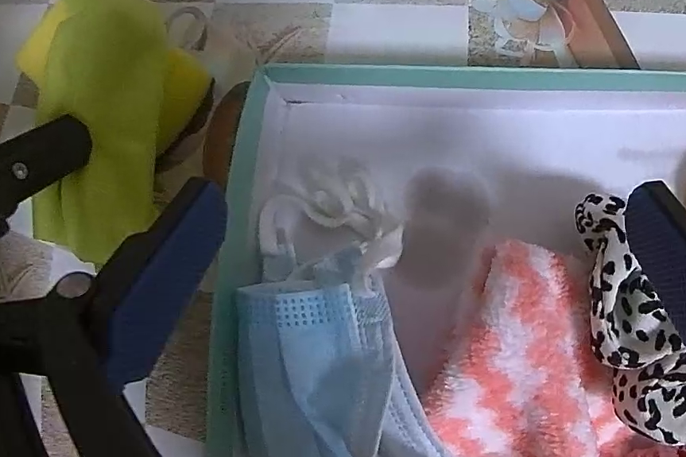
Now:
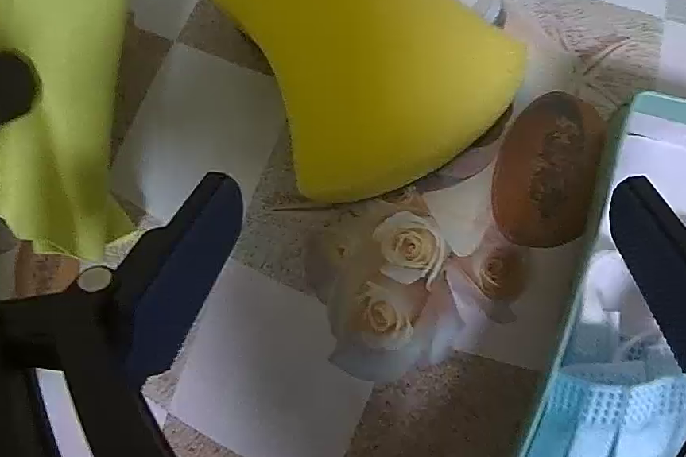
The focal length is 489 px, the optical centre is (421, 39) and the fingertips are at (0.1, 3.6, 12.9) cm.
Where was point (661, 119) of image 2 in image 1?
[307, 85]
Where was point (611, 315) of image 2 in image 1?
[288, 246]
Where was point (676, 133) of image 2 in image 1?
[330, 94]
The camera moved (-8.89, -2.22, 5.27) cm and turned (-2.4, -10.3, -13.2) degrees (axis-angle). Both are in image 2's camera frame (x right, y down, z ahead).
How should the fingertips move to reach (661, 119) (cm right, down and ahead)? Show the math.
In image 1: (307, 85)
Lens distortion: too large to triangulate
Depth ~ 13.6 cm
Right of the camera ~ 7.4 cm
Down from the camera ~ 2.5 cm
Offset = (right, down, depth) - fingertips = (7.4, 2.5, 13.6) - (0.1, 3.6, 12.9) = (7.3, -1.1, 0.7) cm
Would the fingertips close on that exact spot? no
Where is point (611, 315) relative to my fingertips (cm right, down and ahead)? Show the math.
In image 1: (288, 246)
Lens distortion: too large to triangulate
Depth ~ 12.1 cm
Right of the camera ~ 5.7 cm
Down from the camera ~ 8.2 cm
Offset = (right, down, depth) - fingertips = (5.7, 8.2, 12.1) - (0.1, 3.6, 12.9) = (5.6, 4.6, -0.8) cm
Would the fingertips close on that exact spot? no
